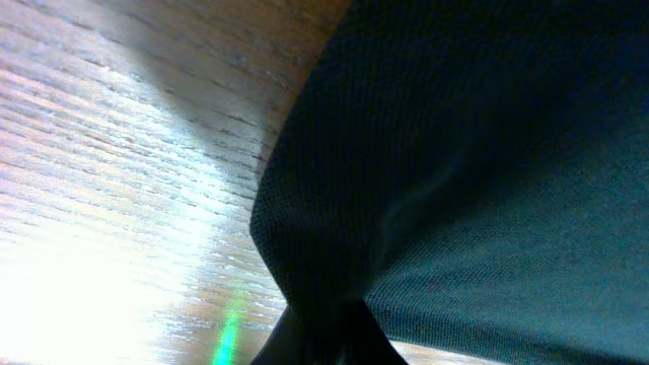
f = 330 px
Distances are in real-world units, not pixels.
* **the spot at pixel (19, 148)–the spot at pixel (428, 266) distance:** 0.103 metres
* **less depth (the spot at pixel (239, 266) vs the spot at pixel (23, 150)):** the spot at pixel (23, 150)
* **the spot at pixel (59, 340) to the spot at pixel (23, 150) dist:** 0.147 metres
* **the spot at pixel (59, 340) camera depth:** 0.158 metres
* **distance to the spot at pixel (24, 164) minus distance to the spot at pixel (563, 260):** -0.042 metres
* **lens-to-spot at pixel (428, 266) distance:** 0.102 metres
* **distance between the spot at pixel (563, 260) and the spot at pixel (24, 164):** 0.144 metres
